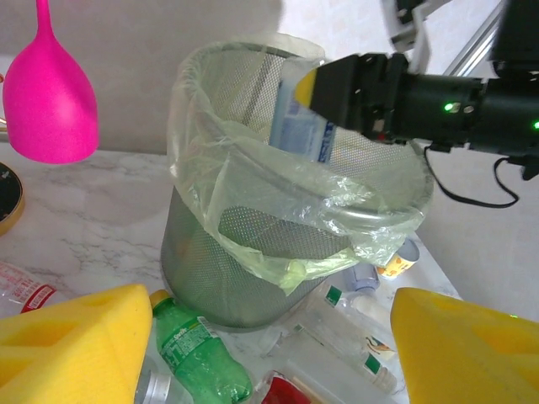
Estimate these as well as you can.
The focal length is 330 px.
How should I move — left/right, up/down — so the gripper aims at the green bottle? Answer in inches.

left by 3.3; down by 9.4

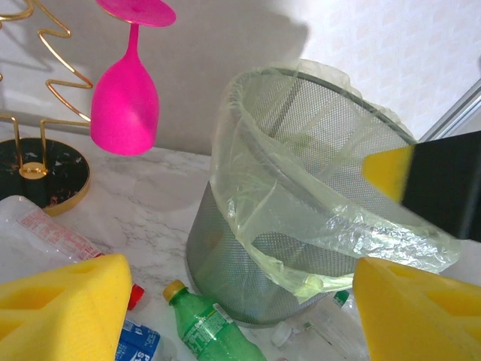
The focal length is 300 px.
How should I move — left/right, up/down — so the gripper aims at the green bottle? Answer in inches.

left by 1.6; down by 10.2

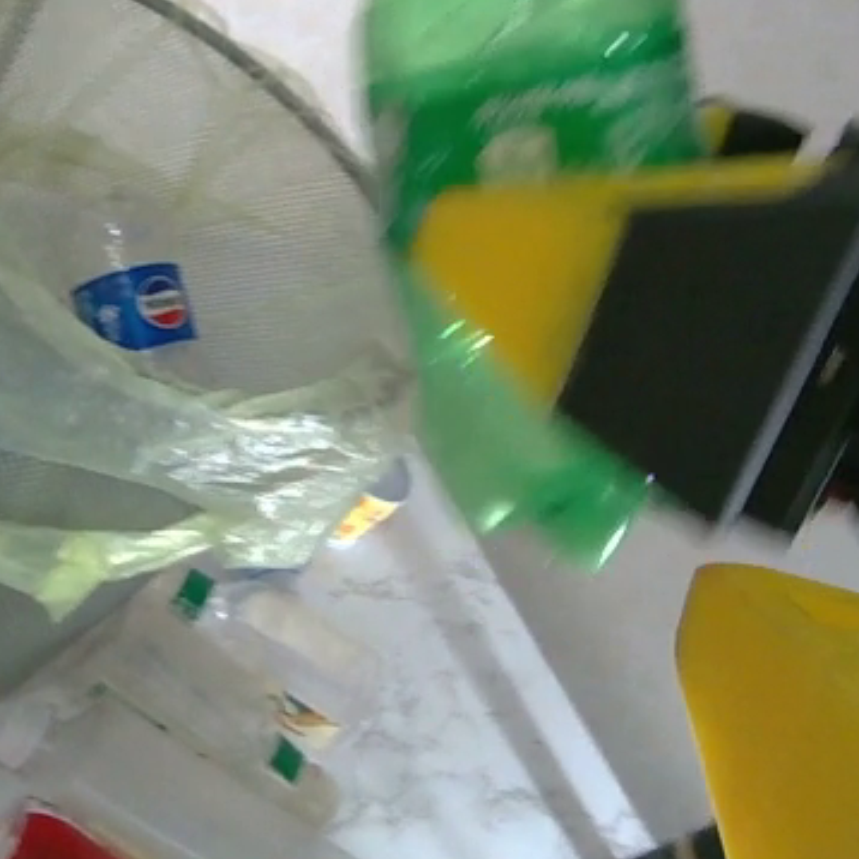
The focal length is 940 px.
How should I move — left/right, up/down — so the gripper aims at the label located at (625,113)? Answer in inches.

right by 2.1; up by 1.0

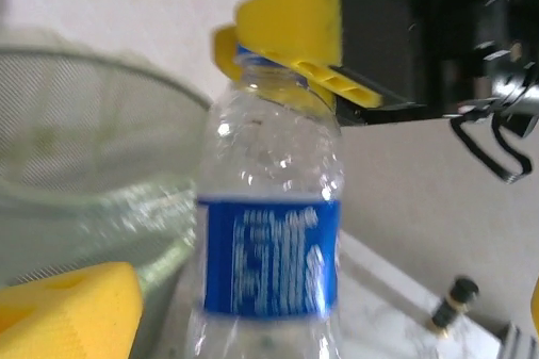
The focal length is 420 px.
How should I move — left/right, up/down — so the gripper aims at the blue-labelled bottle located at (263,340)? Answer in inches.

left by 1.0; down by 2.0

